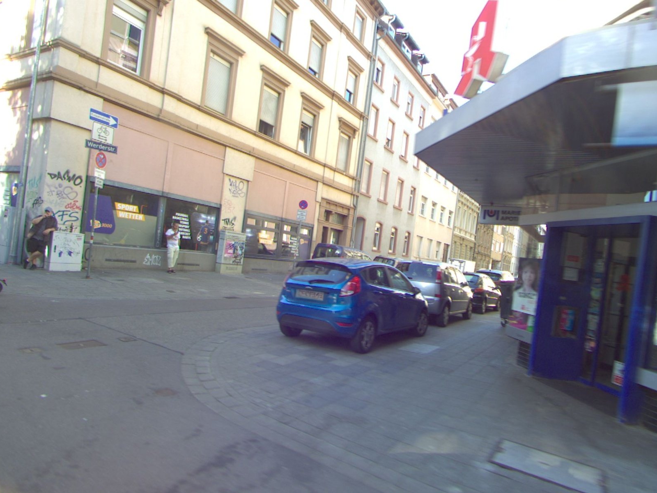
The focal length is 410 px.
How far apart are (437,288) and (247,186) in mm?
10320

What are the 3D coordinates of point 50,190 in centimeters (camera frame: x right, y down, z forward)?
(-760, -147, 1147)

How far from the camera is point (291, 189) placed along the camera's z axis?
65.2ft

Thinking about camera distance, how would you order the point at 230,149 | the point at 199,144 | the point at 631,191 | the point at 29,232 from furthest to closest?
the point at 230,149 > the point at 199,144 > the point at 29,232 > the point at 631,191

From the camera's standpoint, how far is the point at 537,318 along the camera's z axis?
578cm

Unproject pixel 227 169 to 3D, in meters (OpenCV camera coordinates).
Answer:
(-3.99, -2.93, 16.38)

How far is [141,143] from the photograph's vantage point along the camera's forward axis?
13392 millimetres

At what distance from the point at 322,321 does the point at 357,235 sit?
2069cm

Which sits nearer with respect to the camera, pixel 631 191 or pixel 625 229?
pixel 625 229

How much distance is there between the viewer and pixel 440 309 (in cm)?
985

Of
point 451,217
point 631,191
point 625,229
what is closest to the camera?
point 625,229

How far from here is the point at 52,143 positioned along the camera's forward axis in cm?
1140

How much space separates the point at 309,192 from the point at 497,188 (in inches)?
555

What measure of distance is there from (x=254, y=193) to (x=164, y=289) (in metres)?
7.53

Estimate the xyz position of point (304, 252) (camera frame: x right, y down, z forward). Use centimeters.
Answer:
(-122, 29, 2125)

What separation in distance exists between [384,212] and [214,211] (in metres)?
14.7

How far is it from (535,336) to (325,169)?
57.0 ft

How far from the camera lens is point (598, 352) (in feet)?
18.7

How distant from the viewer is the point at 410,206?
33049mm

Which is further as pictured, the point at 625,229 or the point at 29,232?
the point at 29,232

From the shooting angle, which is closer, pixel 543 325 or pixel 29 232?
pixel 543 325

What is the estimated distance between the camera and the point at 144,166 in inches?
535

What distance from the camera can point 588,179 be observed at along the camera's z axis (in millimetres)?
6005
